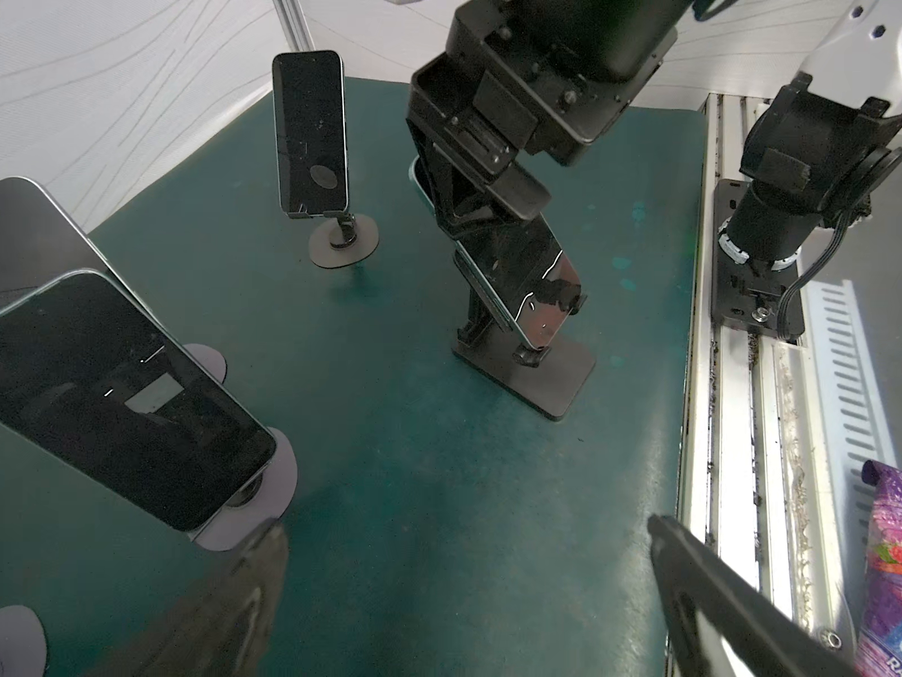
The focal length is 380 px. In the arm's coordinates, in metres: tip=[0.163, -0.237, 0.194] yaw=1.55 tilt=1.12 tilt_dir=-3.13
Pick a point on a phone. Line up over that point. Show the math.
Phone: at (69, 365)
Going straight down, the gripper lands at: (490, 596)
Error right in the picture ~ -0.194 m
Error up in the picture ~ 0.079 m
Picture right, in the arm's axes = (cos(yaw), sin(yaw)) = (cos(1.55), sin(1.55)) = (0.021, 1.000)
Picture up, in the arm's axes = (-sin(yaw), cos(yaw)) = (-1.000, 0.021)
Move = error right * picture right + error up * picture up = -0.194 * (0.021, 1.000) + 0.079 * (-1.000, 0.021) = (-0.083, -0.192) m
Goal = tip + move = (0.163, -0.237) + (-0.083, -0.192) = (0.080, -0.429) m
Length of the move = sqrt((-0.083)**2 + (-0.192)**2) = 0.209 m
Lined up already (within 0.02 m)? 0.209 >= 0.02, so no
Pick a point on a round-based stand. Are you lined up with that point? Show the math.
Round-based stand: at (234, 523)
Going straight down, the gripper lands at: (490, 596)
Error right in the picture ~ -0.185 m
Error up in the picture ~ 0.043 m
Picture right, in the arm's axes = (cos(yaw), sin(yaw)) = (cos(1.55), sin(1.55)) = (0.021, 1.000)
Picture up, in the arm's axes = (-sin(yaw), cos(yaw)) = (-1.000, 0.021)
Move = error right * picture right + error up * picture up = -0.185 * (0.021, 1.000) + 0.043 * (-1.000, 0.021) = (-0.047, -0.184) m
Goal = tip + move = (0.163, -0.237) + (-0.047, -0.184) = (0.116, -0.421) m
Length of the move = sqrt((-0.047)**2 + (-0.184)**2) = 0.190 m
Lined up (within 0.02 m)? 0.190 >= 0.02, so no
